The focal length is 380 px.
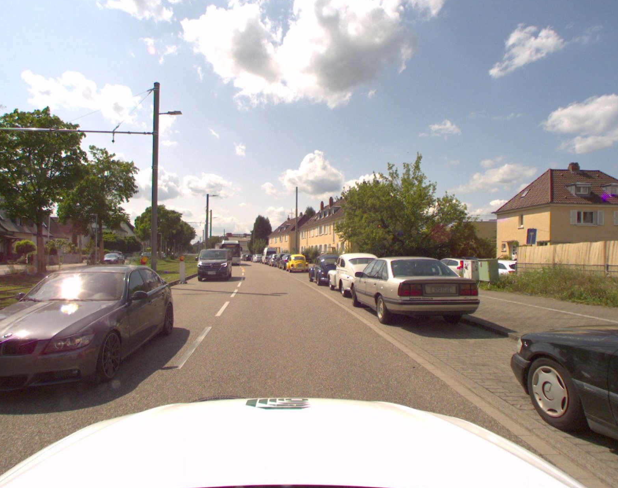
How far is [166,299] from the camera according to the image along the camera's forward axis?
6.81m

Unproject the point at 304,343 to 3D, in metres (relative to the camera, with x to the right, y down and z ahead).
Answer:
(-0.12, 1.71, 6.55)

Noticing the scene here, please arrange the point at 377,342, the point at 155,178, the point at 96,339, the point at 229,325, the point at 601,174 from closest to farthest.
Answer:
the point at 96,339 < the point at 377,342 < the point at 229,325 < the point at 155,178 < the point at 601,174

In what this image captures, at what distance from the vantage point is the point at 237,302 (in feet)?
39.9

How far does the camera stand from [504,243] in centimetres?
4417

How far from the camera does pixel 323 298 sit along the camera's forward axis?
1294 centimetres

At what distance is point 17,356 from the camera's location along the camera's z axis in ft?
13.5

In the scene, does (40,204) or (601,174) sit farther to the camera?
(601,174)

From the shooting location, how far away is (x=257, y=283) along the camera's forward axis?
20.3 meters

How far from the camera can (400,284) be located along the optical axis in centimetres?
750

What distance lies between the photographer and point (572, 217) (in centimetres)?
3782

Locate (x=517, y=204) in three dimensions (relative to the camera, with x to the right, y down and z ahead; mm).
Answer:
(21430, -3991, 42506)

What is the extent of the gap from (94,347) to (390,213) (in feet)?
122

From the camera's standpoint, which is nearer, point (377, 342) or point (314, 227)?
point (377, 342)

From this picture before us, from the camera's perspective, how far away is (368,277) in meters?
10.2

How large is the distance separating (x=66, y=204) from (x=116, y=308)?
32105mm

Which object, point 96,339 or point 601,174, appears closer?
point 96,339

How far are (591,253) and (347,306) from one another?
34.2 ft

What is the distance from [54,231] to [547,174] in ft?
212

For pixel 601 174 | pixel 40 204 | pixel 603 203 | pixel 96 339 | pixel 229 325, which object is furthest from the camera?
pixel 601 174

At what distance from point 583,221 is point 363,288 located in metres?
37.1

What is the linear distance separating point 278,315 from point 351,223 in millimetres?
28372

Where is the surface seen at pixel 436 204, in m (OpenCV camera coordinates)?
(11.08, -3.48, 35.47)
